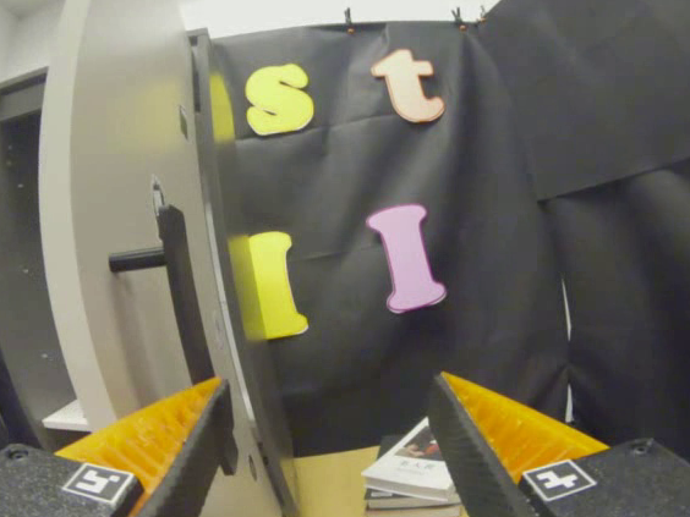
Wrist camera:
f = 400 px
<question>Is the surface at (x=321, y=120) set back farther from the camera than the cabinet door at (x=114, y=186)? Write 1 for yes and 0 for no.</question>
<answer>1</answer>
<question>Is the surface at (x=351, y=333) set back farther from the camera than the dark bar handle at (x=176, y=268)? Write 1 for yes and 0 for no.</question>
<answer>1</answer>
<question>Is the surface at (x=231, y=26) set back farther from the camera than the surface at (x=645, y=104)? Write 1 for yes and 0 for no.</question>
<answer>1</answer>
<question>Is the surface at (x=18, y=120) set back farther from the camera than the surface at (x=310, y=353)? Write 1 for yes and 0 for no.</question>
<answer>0</answer>
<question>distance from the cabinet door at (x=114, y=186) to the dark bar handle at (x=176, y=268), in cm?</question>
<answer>6.4 cm</answer>
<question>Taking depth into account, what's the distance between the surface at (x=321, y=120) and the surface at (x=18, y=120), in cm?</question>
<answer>75.7 cm</answer>
